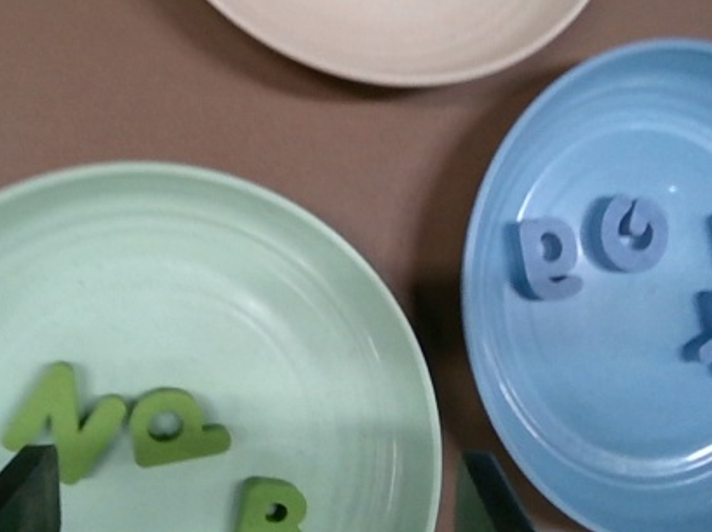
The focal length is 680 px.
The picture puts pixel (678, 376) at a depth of 30 cm.
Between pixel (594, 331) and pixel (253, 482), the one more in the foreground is pixel (253, 482).
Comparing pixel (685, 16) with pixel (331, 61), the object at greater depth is pixel (685, 16).
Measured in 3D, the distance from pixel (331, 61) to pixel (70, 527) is 18 cm.
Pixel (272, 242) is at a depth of 23 cm.
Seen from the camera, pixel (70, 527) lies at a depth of 22 cm.
